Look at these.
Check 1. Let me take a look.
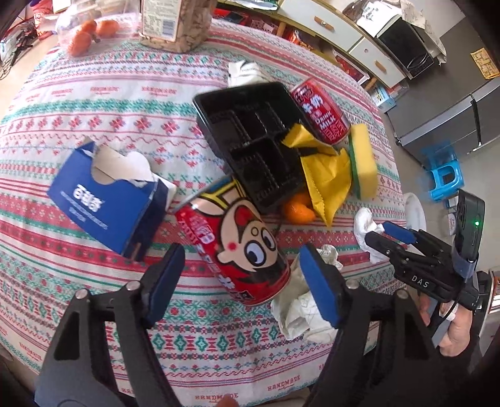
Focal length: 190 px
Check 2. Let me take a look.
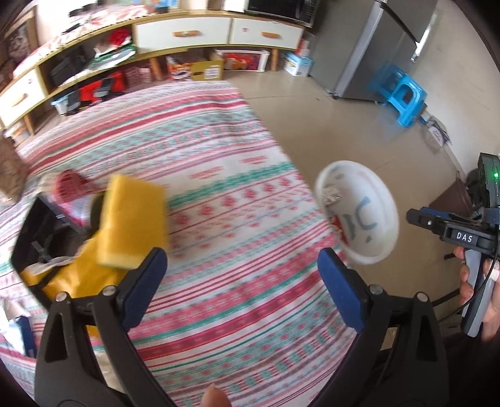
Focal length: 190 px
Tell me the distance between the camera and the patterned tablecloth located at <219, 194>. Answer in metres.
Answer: 0.225 m
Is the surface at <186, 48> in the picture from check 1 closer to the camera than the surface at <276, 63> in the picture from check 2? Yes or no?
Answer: Yes
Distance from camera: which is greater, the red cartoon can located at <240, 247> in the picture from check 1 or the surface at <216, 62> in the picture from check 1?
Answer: The surface at <216, 62> in the picture from check 1
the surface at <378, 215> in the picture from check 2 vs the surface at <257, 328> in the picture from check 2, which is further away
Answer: The surface at <378, 215> in the picture from check 2
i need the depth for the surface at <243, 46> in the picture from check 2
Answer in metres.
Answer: 0.850 m
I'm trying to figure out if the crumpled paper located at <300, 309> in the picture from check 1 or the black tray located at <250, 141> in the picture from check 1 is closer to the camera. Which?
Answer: The crumpled paper
